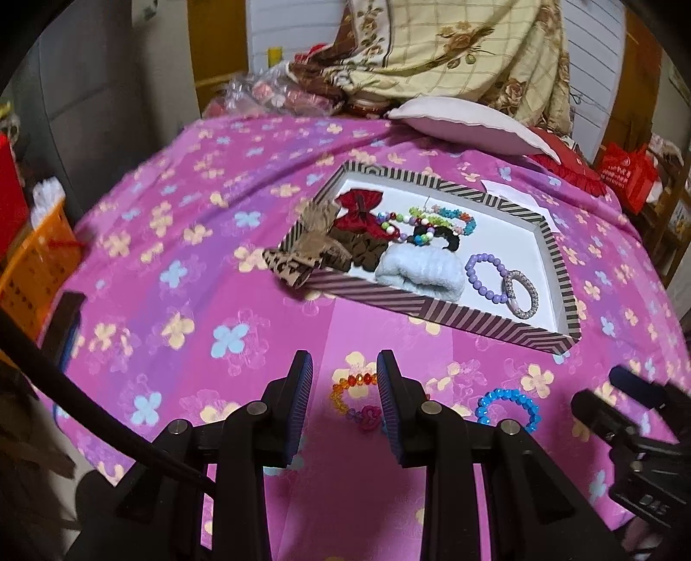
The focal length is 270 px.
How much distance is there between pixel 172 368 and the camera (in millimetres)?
204

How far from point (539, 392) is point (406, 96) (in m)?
0.867

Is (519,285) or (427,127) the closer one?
(519,285)

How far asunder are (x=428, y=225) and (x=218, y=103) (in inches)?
36.59

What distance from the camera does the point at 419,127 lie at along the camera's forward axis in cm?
48.2

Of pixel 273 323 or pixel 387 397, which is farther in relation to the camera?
pixel 273 323

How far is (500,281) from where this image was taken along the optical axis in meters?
0.279

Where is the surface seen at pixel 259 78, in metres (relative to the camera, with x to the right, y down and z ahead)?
(-0.318, -0.774, 0.707)

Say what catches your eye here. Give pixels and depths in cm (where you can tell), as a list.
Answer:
- white pillow (467, 124): 43.0 cm
- silver bracelet (520, 294)
- orange multicolour bracelet (354, 399)
- purple bead bracelet (486, 273)
- blue bead bracelet (509, 408)
- orange basket (31, 263)

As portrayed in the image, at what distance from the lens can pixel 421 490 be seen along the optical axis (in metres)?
0.153

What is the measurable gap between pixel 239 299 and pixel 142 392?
0.466 feet

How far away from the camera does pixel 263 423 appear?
71mm

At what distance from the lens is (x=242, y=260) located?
0.287 meters

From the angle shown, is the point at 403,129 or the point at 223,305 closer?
the point at 223,305

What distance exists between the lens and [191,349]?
8.57 inches

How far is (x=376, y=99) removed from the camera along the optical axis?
709mm

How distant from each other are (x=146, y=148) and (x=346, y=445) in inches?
61.78

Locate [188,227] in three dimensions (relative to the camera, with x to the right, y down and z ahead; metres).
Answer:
(-0.219, -0.086, 0.316)
